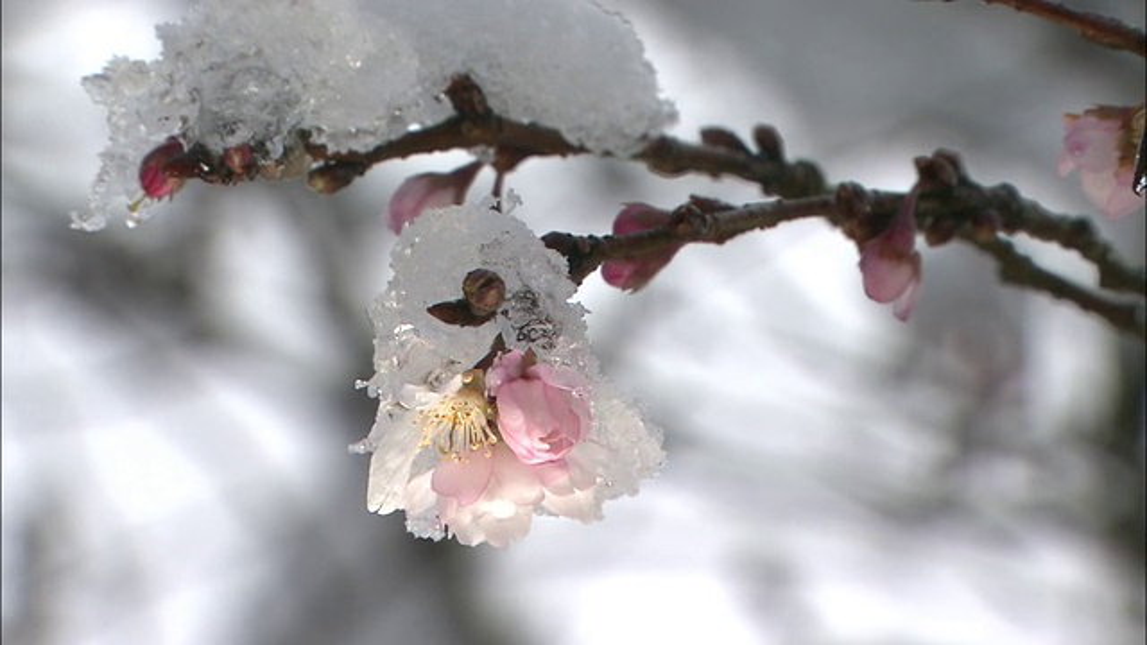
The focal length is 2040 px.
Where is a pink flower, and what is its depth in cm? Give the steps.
Pixel: (495, 464)
Edges: (407, 515), (583, 386)
Apparent size = sqrt((583 - 407)**2 + (515 - 386)**2) = 218 px
Physical size ~ 2.4 cm
Depth = focal length * physical size / apparent size = 2040 * 2.4 / 218 = 22.5 cm
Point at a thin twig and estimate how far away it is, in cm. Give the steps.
Pixel: (1061, 287)
Edges: (968, 240), (1146, 328)
Apparent size = sqrt((1146 - 968)**2 + (328 - 240)**2) = 199 px
Physical size ~ 2.7 cm
Depth = focal length * physical size / apparent size = 2040 * 2.7 / 199 = 27.7 cm
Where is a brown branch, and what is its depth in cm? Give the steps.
Pixel: (861, 226)
Edges: (543, 237), (1140, 275)
Apparent size = sqrt((1140 - 543)**2 + (275 - 237)**2) = 598 px
Physical size ~ 7.5 cm
Depth = focal length * physical size / apparent size = 2040 * 7.5 / 598 = 25.6 cm
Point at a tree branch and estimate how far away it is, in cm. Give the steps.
Pixel: (789, 183)
Edges: (301, 140), (1140, 269)
Apparent size = sqrt((1140 - 301)**2 + (269 - 140)**2) = 849 px
Physical size ~ 11.1 cm
Depth = focal length * physical size / apparent size = 2040 * 11.1 / 849 = 26.7 cm
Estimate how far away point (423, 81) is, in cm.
24.6
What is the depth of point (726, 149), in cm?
27.9
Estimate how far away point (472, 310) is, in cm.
21.2
